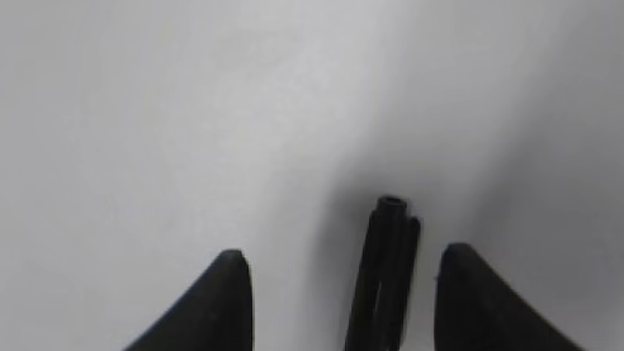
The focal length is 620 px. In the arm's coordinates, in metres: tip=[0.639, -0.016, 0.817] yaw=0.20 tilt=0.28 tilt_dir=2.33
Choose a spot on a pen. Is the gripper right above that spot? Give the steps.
Pen: at (374, 327)
Going straight down, the gripper lands at: (363, 240)
Gap right in the picture ≈ 0.002 m
Gap up in the picture ≈ -0.023 m
Picture right, in the arm's axes = (cos(yaw), sin(yaw)) = (cos(0.20), sin(0.20)) = (0.980, 0.199)
Picture up, in the arm's axes = (-sin(yaw), cos(yaw)) = (-0.199, 0.980)
Move = gap right × picture right + gap up × picture up = 0.002 × (0.980, 0.199) + (-0.023) × (-0.199, 0.980) = (0.007, -0.022) m
Goal = tip + move = (0.639, -0.016) + (0.007, -0.022) = (0.646, -0.038) m
Distance to move = √(0.007² + (-0.022)²) = 0.023 m
Lined up (within 0.02 m)? 0.023 ≥ 0.02, so no
